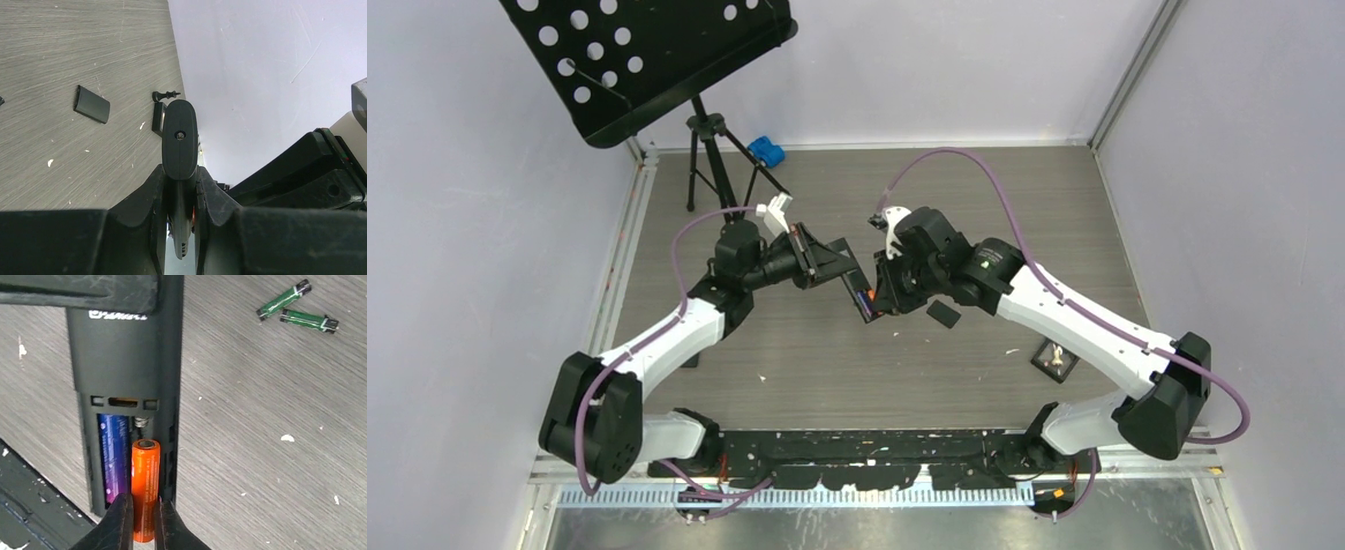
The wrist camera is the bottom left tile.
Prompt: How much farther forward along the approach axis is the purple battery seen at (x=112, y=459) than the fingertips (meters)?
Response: 0.010

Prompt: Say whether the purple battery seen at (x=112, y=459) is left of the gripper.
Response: yes

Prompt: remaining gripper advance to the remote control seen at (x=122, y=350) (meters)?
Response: 0.023

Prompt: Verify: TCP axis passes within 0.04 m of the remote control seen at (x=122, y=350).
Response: no

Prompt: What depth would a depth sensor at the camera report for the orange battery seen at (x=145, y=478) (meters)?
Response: 0.134

